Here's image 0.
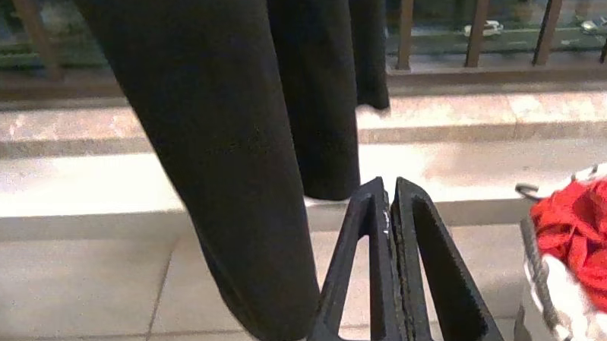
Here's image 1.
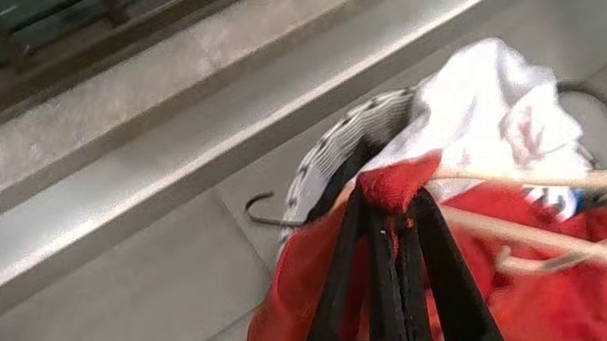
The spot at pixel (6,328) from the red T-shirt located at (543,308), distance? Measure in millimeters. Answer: about 818 millimeters
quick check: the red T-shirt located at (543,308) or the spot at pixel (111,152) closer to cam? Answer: the red T-shirt located at (543,308)
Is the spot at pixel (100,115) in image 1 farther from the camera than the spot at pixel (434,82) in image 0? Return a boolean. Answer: false
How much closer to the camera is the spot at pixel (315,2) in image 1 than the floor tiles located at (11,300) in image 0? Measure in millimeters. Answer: 169 millimeters
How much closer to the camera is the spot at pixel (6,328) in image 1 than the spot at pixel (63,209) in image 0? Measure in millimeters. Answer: 205 millimeters
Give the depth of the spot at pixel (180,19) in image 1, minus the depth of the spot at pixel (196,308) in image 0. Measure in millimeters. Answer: -182 millimeters
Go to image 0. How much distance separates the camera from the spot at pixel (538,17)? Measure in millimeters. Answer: about 890 millimeters
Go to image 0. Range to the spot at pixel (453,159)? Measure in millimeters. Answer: about 945 millimeters
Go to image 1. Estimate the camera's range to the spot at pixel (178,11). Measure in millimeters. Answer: about 731 millimeters
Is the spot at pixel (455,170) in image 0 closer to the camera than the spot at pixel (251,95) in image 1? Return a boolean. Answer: false
